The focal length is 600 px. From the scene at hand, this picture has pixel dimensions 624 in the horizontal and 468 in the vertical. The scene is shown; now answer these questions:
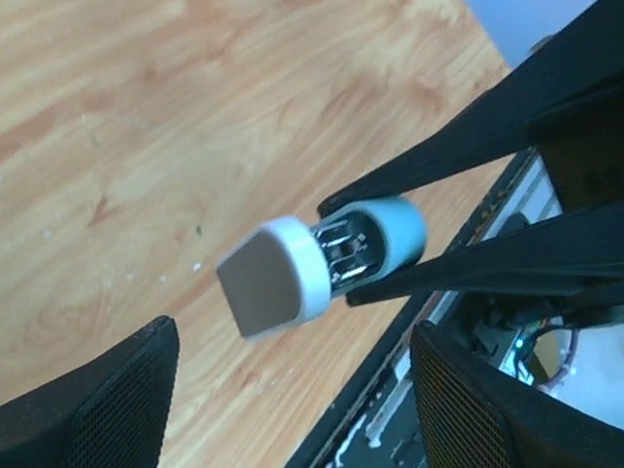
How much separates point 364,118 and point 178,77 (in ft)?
0.581

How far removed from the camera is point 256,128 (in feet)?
1.512

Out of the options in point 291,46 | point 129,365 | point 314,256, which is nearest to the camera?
point 129,365

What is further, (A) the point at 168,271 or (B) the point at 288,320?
(A) the point at 168,271

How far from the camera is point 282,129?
0.476m

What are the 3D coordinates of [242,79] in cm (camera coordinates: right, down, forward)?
(-5.4, -11.9, 46.7)

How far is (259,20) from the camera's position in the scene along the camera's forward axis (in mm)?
495

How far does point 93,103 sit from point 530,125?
0.314 m

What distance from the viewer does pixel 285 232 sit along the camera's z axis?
143 millimetres

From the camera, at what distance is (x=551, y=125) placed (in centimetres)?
16.6

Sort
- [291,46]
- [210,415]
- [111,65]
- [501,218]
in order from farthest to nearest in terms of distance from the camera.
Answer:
[501,218] → [291,46] → [111,65] → [210,415]

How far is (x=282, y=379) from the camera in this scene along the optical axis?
412 millimetres

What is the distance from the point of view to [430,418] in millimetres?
122

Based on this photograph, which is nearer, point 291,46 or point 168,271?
point 168,271

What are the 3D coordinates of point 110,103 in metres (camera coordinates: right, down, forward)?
(-0.133, -0.086, 0.394)

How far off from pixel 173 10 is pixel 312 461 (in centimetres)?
34.1

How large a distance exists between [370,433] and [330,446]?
0.038m

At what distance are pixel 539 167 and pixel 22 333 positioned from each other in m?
0.569

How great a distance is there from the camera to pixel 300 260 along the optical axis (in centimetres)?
14.1

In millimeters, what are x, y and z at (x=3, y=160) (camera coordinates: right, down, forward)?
(-180, -43, 344)

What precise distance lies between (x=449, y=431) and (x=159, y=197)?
32.1 cm

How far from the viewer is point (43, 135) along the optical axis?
0.362 m

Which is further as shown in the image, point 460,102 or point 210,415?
point 460,102
